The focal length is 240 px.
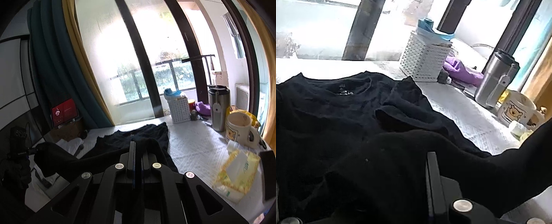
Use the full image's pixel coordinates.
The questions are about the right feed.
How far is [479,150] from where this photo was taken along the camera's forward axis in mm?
464

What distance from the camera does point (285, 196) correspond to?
22.8 centimetres

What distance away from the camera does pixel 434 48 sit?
1.967 ft

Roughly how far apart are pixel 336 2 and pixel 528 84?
0.97 m

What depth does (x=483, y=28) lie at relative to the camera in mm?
2101

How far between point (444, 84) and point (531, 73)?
64.3 cm

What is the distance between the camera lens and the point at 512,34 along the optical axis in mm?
1172

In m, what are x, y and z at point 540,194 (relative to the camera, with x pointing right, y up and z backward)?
(0.283, -0.189, -0.453)

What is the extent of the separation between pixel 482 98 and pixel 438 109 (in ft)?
0.56

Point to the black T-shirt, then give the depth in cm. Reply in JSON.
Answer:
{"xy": [345, 122], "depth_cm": 38.6}

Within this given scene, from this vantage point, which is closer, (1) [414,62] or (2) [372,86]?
(2) [372,86]

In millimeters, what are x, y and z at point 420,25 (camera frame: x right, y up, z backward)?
(17, 223, -577)

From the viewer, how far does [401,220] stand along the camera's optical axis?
83mm

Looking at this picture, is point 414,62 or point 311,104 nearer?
point 311,104

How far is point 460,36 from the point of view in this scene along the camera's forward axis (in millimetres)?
2388

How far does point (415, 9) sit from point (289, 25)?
1.299 ft

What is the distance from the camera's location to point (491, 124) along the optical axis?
24.23 inches
